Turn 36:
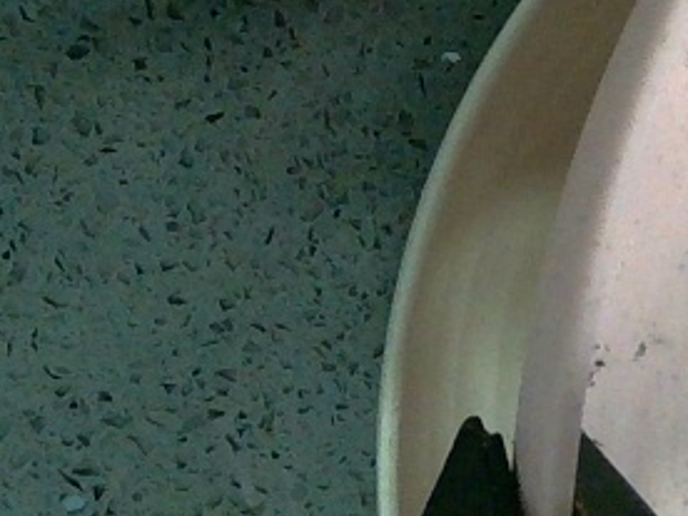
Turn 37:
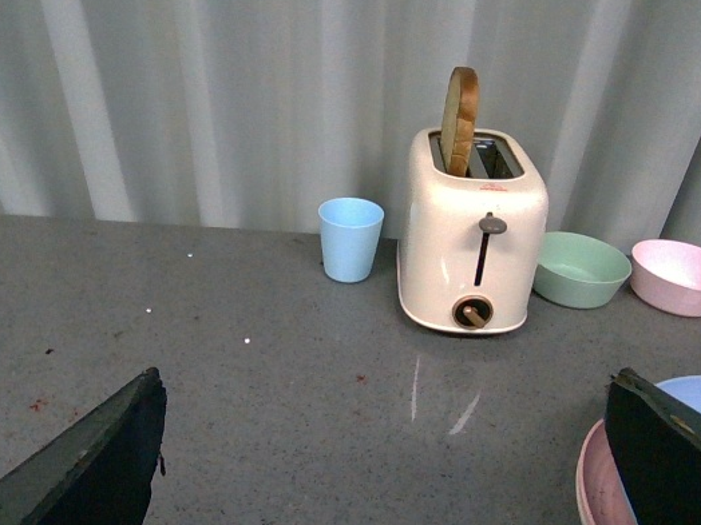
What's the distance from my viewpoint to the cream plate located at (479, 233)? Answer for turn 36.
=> The cream plate located at (479, 233) sits about 13.8 cm away.
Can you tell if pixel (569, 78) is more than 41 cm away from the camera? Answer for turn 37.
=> yes
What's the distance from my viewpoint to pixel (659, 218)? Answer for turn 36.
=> I'd say 10.9 cm.
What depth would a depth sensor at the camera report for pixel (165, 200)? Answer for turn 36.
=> Maybe 14.8 cm.
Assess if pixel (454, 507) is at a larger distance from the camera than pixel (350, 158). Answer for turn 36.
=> no
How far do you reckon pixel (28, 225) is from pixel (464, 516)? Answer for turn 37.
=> The distance is about 69.2 cm.
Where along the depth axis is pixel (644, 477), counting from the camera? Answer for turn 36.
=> 11.3 cm or so.
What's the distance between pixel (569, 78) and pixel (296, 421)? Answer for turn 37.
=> I get 50.5 cm.
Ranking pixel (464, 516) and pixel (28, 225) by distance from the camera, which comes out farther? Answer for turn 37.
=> I think pixel (28, 225).
